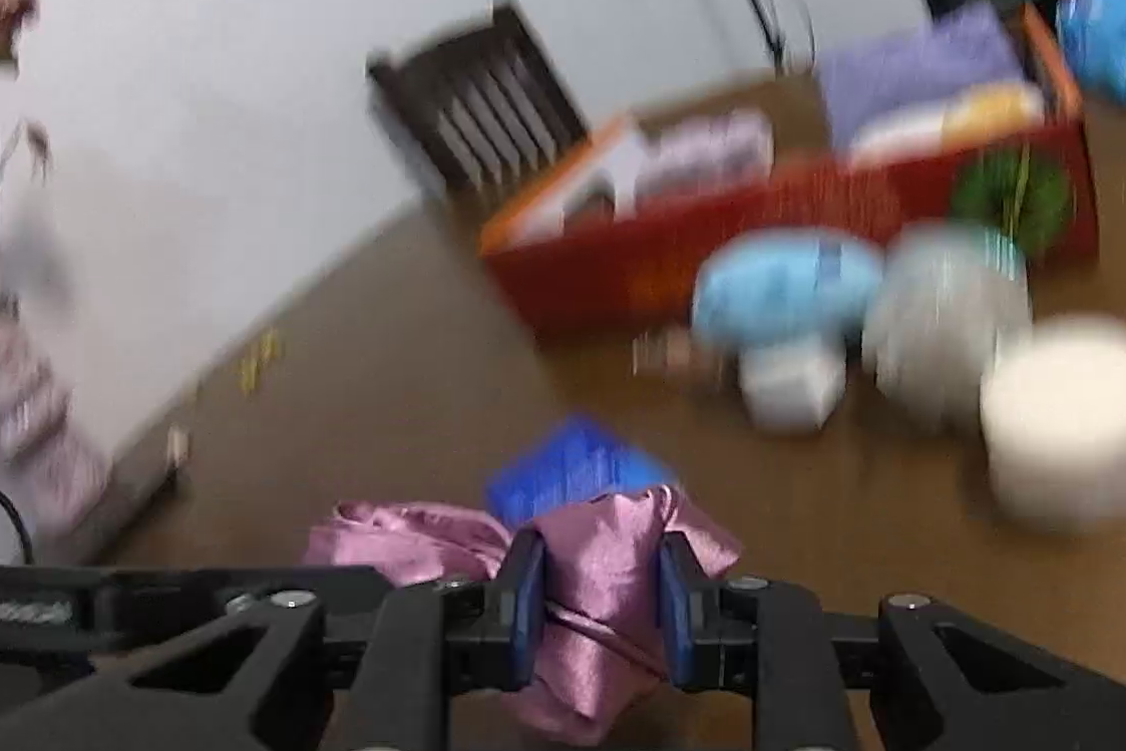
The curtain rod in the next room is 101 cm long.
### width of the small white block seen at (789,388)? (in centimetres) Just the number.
4.2

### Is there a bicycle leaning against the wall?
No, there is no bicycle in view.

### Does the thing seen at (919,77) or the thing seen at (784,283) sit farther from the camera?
thing seen at (919,77)

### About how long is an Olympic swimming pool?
An Olympic swimming pool is 50 metres long.

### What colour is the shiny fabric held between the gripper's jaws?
Pinkish purple

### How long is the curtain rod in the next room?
The curtain rod in the next room is 101 cm long.

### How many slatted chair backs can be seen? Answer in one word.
One

